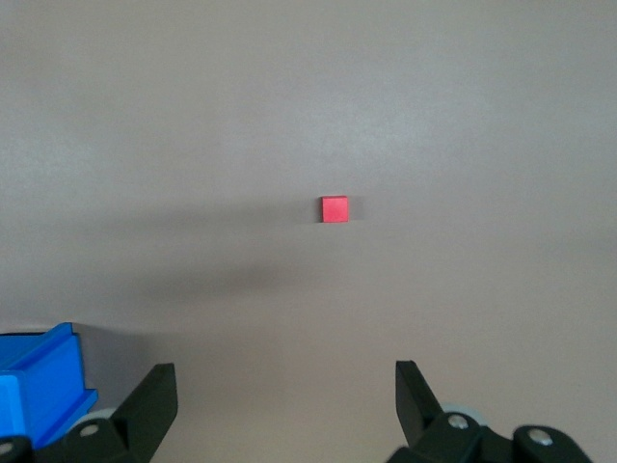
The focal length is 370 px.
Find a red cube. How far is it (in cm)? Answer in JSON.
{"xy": [335, 206], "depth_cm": 52.4}
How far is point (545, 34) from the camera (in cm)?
51.4
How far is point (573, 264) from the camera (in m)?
0.574
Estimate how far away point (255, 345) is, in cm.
59.2
